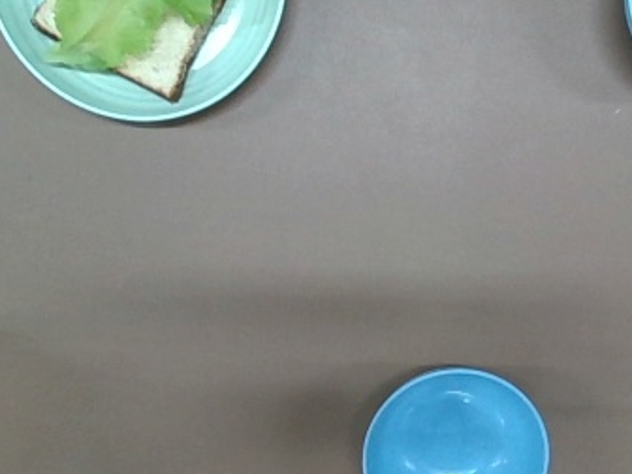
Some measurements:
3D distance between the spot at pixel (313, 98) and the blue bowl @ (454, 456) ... 29cm
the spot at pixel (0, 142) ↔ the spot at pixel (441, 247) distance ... 33cm
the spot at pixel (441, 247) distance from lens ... 54cm
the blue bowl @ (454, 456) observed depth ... 55cm
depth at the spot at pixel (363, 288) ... 55cm
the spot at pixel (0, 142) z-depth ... 56cm
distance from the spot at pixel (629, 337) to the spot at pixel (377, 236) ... 21cm
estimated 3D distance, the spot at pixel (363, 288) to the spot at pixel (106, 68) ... 24cm
